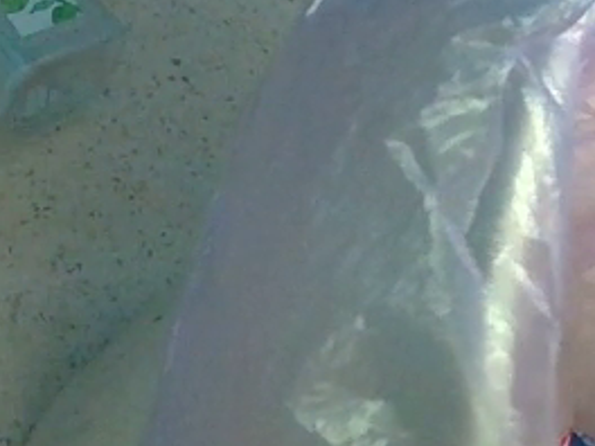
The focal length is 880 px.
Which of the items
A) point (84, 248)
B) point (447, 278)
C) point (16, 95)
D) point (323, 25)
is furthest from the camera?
point (84, 248)

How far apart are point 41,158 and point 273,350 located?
31.6 cm

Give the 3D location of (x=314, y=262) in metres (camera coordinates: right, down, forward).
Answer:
(0.001, 0.003, 0.069)

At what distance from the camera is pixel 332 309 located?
2.63 inches

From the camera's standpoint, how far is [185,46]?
41.4 centimetres

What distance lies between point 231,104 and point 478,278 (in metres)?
0.361

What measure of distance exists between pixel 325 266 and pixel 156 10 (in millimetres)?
364

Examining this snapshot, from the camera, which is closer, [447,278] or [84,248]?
[447,278]

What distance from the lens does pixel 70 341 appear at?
35.0 centimetres

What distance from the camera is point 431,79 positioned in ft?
0.230

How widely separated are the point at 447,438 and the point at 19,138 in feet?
1.088

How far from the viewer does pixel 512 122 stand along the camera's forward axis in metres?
0.067

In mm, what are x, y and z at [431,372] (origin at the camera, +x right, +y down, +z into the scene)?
(10, 11, 62)

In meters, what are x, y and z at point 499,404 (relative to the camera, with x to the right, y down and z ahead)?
(0.014, 0.013, 0.060)

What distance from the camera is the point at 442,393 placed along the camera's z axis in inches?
2.39

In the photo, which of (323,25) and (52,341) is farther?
(52,341)

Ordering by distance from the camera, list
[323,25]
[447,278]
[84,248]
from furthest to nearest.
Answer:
1. [84,248]
2. [323,25]
3. [447,278]

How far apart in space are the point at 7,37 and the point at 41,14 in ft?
0.046

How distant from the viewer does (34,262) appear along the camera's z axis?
353mm

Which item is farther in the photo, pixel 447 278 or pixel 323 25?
pixel 323 25

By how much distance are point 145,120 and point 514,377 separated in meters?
0.347

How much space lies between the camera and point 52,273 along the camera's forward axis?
0.355 m

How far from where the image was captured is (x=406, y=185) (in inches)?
2.65
